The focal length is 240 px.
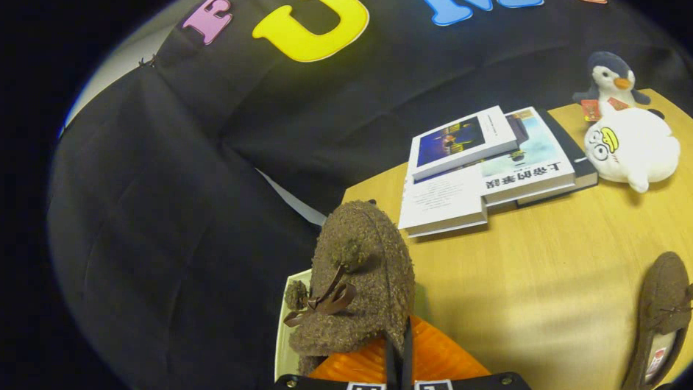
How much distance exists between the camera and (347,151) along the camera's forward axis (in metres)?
0.84

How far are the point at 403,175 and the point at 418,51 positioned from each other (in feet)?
1.35

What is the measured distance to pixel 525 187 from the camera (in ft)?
0.97

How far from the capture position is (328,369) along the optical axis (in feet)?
0.25

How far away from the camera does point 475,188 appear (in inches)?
14.33

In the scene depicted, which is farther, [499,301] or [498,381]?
[499,301]

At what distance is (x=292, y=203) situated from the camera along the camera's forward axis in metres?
1.12

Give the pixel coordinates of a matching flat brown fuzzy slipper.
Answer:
(660, 321)

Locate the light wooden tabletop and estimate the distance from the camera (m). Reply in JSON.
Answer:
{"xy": [547, 281], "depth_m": 0.228}

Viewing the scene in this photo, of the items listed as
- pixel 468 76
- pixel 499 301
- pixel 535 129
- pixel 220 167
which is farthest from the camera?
pixel 220 167

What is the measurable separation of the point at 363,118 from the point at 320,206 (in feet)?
1.76

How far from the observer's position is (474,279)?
320mm

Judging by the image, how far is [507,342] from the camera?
21.5cm

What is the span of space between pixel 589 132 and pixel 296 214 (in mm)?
1077

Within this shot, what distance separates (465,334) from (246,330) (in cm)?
76.0

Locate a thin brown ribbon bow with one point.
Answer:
(344, 299)

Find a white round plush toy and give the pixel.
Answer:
[632,149]

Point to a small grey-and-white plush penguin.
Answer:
[612,82]

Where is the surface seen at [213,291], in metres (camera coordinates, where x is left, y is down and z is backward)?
(0.487, 0.350, -0.688)

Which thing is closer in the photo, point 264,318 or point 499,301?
point 499,301

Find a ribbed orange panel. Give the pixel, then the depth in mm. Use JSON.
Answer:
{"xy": [429, 358], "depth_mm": 75}

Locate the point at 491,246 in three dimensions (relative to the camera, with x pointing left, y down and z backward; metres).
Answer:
(-0.235, 0.093, -0.336)

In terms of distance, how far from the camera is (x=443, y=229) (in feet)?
1.28
